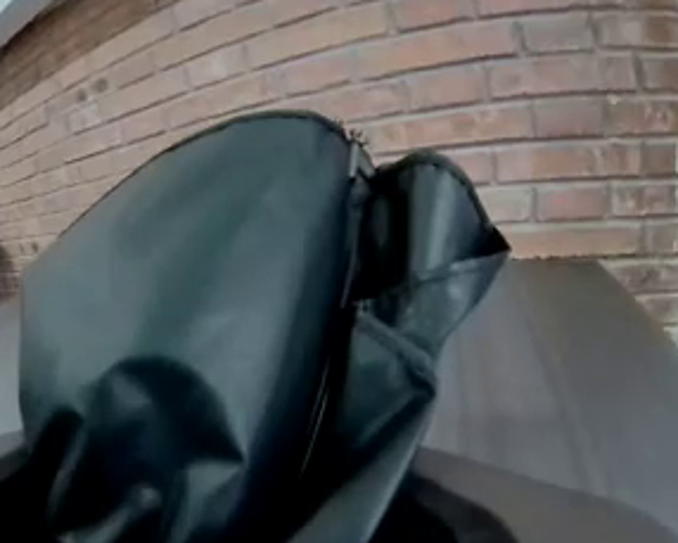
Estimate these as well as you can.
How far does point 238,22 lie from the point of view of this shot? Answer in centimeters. I'd estimate 51.1 cm.
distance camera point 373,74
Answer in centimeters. About 52.2 cm from the camera.
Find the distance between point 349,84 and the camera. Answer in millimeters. 531 mm, roughly.
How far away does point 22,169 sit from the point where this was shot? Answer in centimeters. It's about 69.7 cm away.
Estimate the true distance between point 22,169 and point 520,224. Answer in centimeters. Straight line: 115.9 cm.
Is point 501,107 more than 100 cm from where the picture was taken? no
